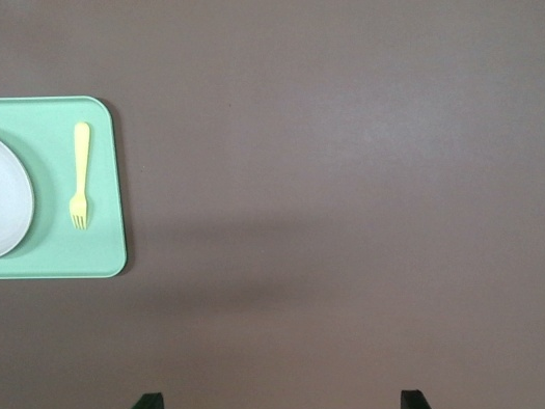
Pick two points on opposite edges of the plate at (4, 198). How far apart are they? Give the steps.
Actual span ≈ 16.4 cm
Endpoints: (4, 144), (4, 253)
Span in pixels = 253 − 144 = 109 px
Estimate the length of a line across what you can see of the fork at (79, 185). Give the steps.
Actual span ≈ 15.6 cm
Endpoints: (78, 227), (81, 121)
Span in pixels = √((81 − 78)² + (227 − 121)²) = 106 px
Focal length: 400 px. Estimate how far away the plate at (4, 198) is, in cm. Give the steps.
Depth = focal length × actual span / span in pixels = 400 × 16.4 / 109 = 60.2 cm
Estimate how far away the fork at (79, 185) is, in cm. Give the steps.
Depth = focal length × actual span / span in pixels = 400 × 15.6 / 106 = 58.9 cm
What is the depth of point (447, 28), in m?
0.54
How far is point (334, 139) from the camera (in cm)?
57.4
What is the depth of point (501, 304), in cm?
61.5
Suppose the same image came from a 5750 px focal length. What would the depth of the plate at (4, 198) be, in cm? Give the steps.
Depth = focal length × actual span / span in pixels = 5750 × 16.4 / 109 = 865.1 cm
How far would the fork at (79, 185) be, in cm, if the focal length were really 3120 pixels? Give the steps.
Depth = focal length × actual span / span in pixels = 3120 × 15.6 / 106 = 459.2 cm
